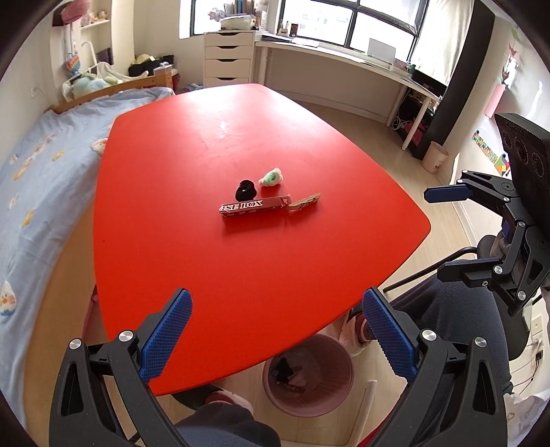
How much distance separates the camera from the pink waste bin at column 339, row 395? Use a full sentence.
The pink waste bin at column 339, row 395 appears at a camera distance of 36.7 centimeters.
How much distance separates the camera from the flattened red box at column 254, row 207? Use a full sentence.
The flattened red box at column 254, row 207 appears at a camera distance of 26.3 centimeters.
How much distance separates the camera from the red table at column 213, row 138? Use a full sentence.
The red table at column 213, row 138 appears at a camera distance of 37.5 centimeters.
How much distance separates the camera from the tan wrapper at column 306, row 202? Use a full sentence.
The tan wrapper at column 306, row 202 appears at a camera distance of 28.2 centimeters.
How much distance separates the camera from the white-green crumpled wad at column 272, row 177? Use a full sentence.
The white-green crumpled wad at column 272, row 177 appears at a camera distance of 29.6 centimeters.
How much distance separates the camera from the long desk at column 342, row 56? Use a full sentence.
The long desk at column 342, row 56 appears at a camera distance of 97.3 centimeters.
